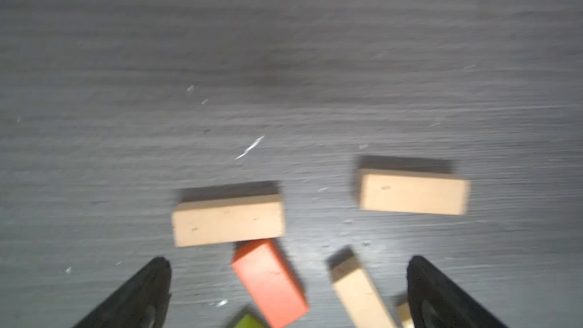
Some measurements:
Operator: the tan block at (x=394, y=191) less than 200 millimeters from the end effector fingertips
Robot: yes
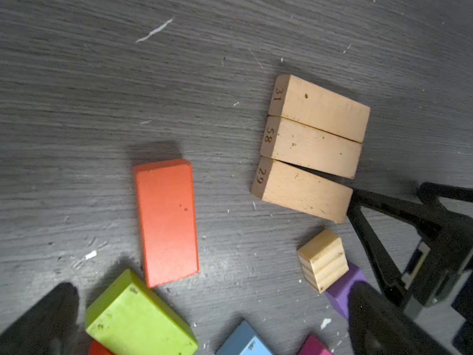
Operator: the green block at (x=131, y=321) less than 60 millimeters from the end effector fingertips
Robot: no
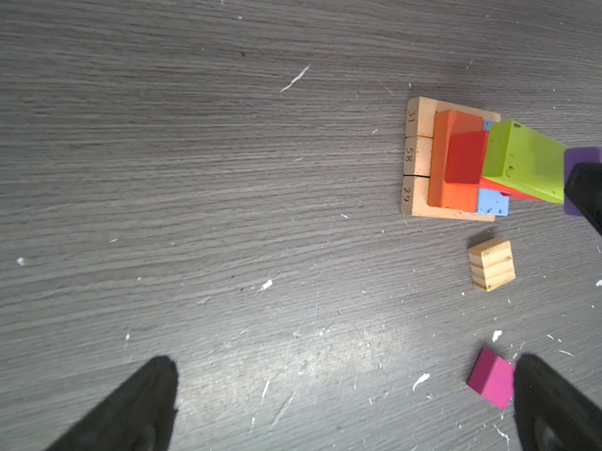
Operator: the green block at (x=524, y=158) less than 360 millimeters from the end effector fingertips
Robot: yes
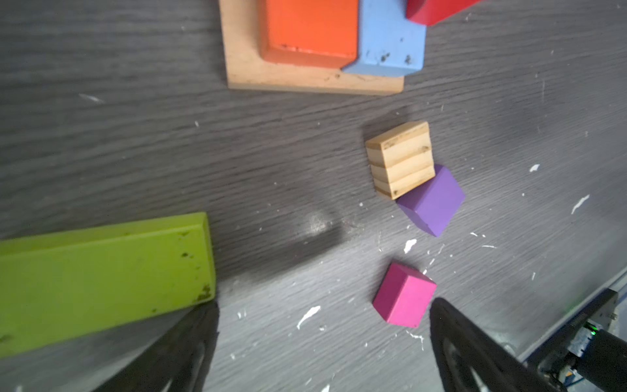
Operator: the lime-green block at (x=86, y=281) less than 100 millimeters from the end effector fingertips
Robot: yes
